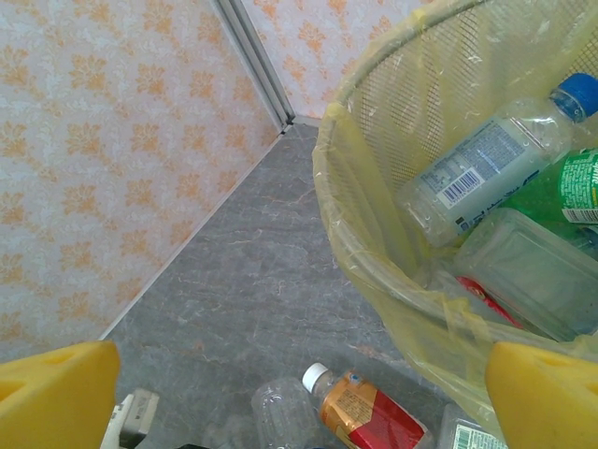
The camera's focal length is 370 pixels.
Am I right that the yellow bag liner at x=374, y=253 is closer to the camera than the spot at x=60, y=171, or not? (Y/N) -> Y
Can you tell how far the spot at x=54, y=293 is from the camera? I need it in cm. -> About 58.1 centimetres.
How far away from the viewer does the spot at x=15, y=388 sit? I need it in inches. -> Roughly 2.7 inches from the viewpoint.
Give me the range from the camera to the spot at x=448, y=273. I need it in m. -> Roughly 0.266 metres from the viewpoint.
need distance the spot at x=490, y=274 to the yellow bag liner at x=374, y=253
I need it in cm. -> I'd say 13.6 centimetres.
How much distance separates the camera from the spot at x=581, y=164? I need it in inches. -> Its depth is about 10.6 inches.
